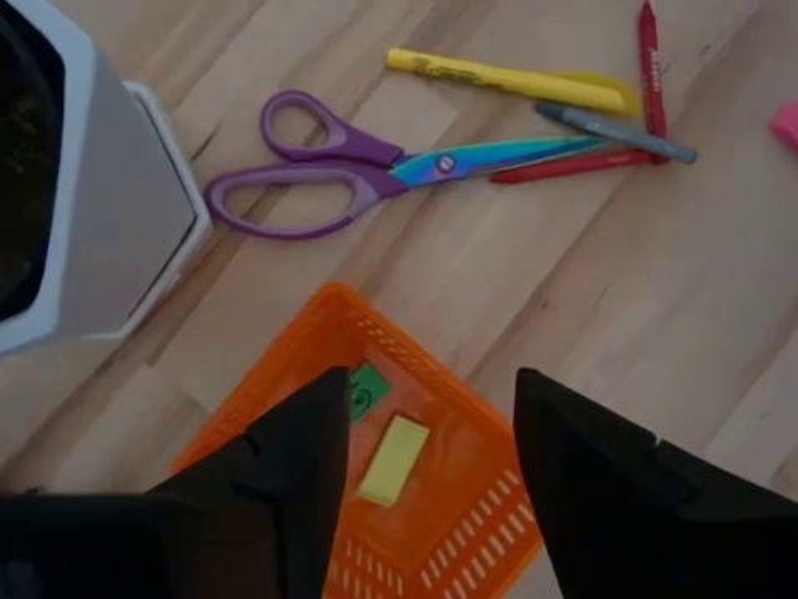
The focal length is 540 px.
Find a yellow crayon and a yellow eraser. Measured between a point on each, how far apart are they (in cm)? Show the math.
Yellow crayon: at (511, 79), depth ≈ 28.0 cm
Yellow eraser: at (394, 459), depth ≈ 28.4 cm
Difference in the image plane ≈ 20.8 cm
Depth difference = 28.4 − 28.0 = 0.4 cm
Straight-line distance = √(difference in the image plane² + depth difference²) = √(20.8² + 0.4²) = 20.8 cm
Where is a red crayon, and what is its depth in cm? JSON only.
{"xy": [648, 67], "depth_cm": 29.3}
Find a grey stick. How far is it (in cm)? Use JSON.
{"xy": [613, 129], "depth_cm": 28.6}
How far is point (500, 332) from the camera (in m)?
0.30
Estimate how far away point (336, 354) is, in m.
0.28
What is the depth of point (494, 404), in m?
0.30
